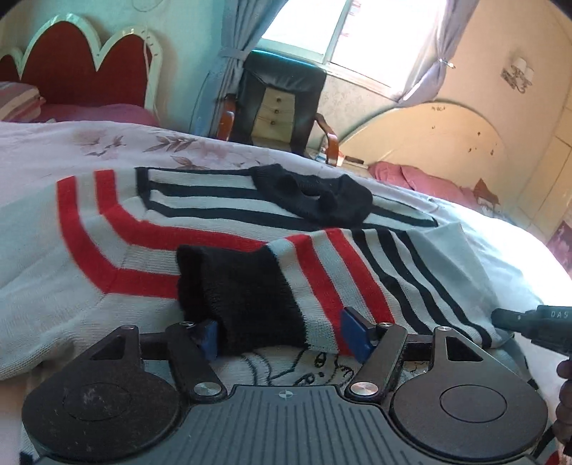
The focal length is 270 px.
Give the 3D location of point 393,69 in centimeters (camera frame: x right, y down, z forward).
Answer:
(68.6, -113.9, 133.4)

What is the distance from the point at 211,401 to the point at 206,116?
4.664 ft

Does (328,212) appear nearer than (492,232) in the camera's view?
Yes

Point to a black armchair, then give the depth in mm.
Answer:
(279, 96), 1248 mm

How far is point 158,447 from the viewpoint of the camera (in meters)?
0.041

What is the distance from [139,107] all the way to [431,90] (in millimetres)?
1757

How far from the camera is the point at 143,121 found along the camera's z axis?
1.118m

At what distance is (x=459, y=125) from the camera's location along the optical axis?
59.79 inches

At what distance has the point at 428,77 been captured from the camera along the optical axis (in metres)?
1.261

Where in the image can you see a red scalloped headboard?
[78, 68]

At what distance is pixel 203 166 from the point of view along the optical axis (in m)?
0.275

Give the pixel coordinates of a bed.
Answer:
[43,150]

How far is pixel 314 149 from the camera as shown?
1.524 m

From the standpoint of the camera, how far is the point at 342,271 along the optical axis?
19.8 cm

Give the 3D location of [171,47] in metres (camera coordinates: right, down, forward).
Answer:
(-0.614, -1.079, 1.036)

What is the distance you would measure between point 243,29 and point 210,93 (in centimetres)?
38.6

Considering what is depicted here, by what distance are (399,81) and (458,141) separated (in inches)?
26.42

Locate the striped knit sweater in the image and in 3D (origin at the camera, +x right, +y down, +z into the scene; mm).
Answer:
(107, 258), at (-116, 6, 146)

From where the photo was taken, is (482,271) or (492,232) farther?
(492,232)

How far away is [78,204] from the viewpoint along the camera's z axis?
166mm

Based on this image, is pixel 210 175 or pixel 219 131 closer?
pixel 210 175
